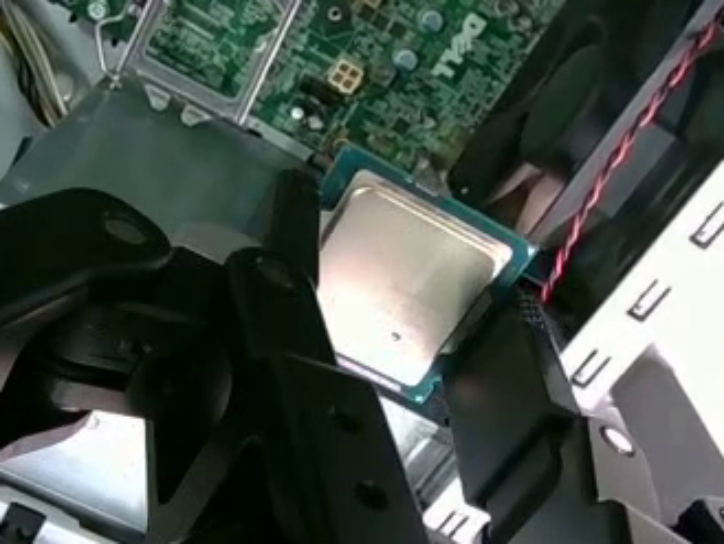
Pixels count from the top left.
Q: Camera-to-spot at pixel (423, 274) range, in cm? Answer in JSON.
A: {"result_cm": 14.9}
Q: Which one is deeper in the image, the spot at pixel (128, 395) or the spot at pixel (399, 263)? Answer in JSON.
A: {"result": "spot at pixel (399, 263)"}
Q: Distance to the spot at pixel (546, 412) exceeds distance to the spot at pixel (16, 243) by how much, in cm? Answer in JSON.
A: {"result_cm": 3.1}
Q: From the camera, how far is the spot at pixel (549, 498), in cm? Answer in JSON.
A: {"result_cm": 11.7}
